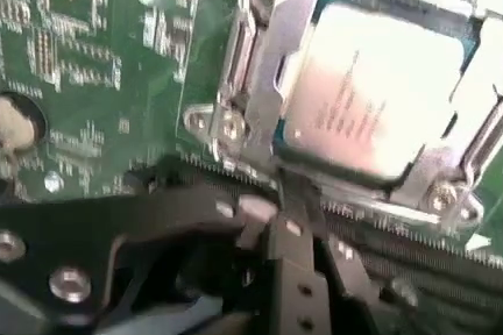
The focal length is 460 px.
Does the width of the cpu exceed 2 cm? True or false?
true
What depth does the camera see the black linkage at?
roughly 8.6 cm
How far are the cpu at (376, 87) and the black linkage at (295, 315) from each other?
roughly 7.3 cm
